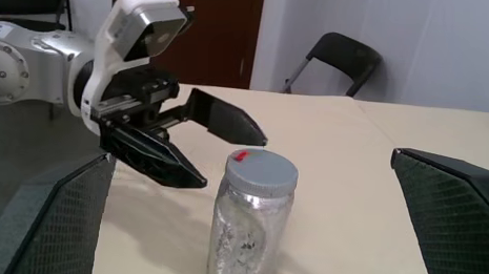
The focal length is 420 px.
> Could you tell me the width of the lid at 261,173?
5.1 cm
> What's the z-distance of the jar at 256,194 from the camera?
28.2 cm
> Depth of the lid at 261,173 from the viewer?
28.8 cm
